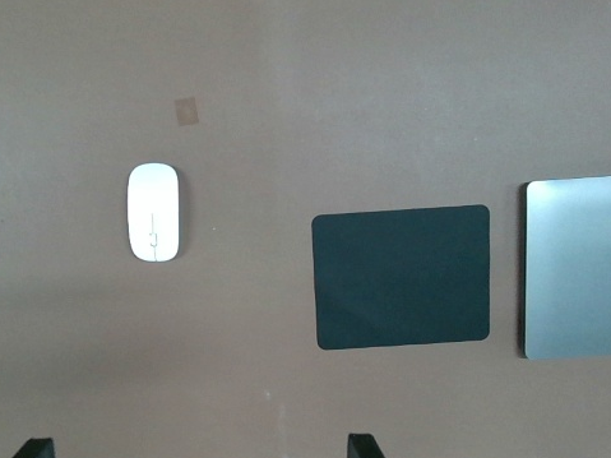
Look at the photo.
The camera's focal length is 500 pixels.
What does the white oval mouse measure across, in centimeters? No need to be exact. Digits only.
=> 6
How long is it, the white oval mouse, in centimeters? No need to be exact. Digits only.
=> 11
distance from camera to the white oval mouse, in centimeters? No need to be exact. Digits only.
=> 57
